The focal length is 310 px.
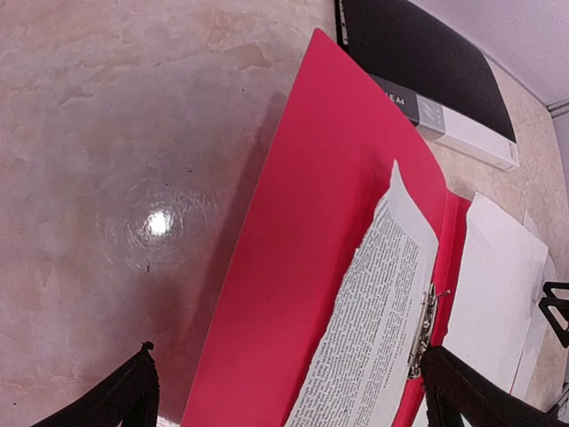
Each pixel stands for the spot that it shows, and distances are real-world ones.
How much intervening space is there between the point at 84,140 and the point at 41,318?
12.8 centimetres

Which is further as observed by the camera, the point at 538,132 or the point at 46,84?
the point at 538,132

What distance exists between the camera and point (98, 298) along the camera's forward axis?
181 millimetres

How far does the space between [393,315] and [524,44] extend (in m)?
0.589

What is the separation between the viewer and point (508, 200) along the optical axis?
0.390 metres

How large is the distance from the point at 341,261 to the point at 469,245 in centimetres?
20.6

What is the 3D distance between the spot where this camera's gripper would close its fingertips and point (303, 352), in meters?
0.069

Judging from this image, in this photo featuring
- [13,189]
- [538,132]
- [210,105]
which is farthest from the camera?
[538,132]

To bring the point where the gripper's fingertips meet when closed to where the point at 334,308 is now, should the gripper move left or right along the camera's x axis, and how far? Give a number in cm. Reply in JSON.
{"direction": "right", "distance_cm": 2.7}

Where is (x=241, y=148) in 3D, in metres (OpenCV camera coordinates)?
(-0.033, -0.052, 0.236)

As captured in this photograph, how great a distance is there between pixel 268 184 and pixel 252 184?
3.29 inches

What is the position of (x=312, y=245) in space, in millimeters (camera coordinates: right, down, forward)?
(15, 15, 167)

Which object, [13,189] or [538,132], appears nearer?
[13,189]

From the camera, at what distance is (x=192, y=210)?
8.47 inches

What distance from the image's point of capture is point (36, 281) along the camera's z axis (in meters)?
0.164

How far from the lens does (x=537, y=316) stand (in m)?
0.402

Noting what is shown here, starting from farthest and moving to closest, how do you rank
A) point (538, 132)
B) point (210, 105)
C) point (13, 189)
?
point (538, 132) > point (210, 105) > point (13, 189)

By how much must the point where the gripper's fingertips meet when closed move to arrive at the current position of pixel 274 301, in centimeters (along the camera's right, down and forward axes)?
(-0.6, -0.9, 5.7)

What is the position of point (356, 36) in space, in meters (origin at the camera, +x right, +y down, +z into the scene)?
(0.072, -0.182, 0.279)

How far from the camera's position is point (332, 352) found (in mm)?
172

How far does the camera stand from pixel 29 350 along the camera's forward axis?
0.504 feet

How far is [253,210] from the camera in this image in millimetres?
148

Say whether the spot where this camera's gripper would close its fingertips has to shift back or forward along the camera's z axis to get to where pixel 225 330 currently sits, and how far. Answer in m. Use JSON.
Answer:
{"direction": "forward", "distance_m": 0.040}

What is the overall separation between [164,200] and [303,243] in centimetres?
10.6

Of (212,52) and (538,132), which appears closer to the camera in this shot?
(212,52)

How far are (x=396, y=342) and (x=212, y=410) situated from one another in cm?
15.9

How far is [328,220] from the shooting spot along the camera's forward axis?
17.4cm
